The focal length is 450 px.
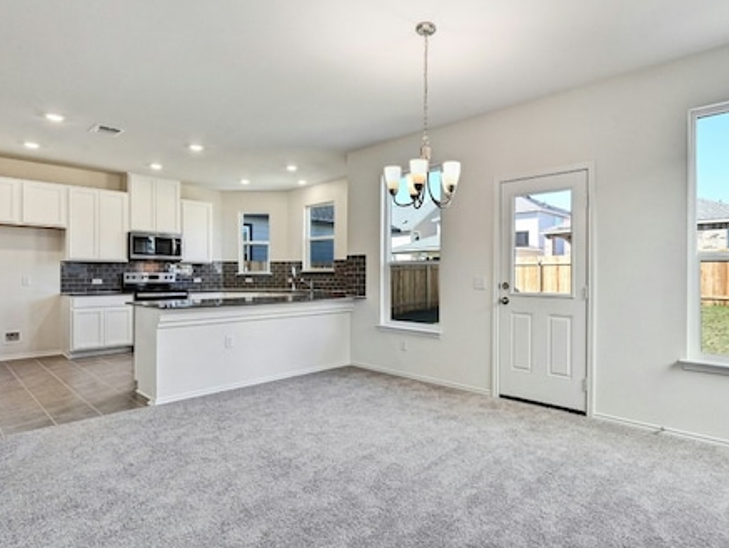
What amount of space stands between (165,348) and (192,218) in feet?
12.9

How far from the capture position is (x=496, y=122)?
4129 mm

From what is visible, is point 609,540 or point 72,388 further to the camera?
point 72,388

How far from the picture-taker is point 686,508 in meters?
2.11

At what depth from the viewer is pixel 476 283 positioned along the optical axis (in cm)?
428

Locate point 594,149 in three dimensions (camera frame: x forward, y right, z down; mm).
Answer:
(3450, 1863, -1001)

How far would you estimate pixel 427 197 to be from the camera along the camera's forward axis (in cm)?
489

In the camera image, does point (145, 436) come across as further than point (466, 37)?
Yes

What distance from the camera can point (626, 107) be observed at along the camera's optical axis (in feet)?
10.7

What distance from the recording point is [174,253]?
7.44 metres

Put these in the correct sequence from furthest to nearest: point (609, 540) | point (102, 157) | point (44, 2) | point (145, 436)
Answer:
point (102, 157) → point (145, 436) → point (44, 2) → point (609, 540)

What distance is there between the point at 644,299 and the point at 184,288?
674 cm

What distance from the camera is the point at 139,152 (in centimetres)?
592

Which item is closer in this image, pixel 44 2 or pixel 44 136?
pixel 44 2

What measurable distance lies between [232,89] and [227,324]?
219cm

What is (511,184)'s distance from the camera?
403 cm

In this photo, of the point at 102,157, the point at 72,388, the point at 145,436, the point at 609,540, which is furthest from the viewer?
the point at 102,157

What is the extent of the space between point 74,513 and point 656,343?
3.69m

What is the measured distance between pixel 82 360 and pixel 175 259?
6.40 ft

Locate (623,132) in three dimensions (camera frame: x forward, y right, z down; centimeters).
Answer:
(328, 200, -109)

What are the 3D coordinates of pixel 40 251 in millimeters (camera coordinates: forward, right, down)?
(6638, -4378, -312)

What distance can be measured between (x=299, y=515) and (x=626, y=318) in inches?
105

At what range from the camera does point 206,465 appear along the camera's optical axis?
2847mm
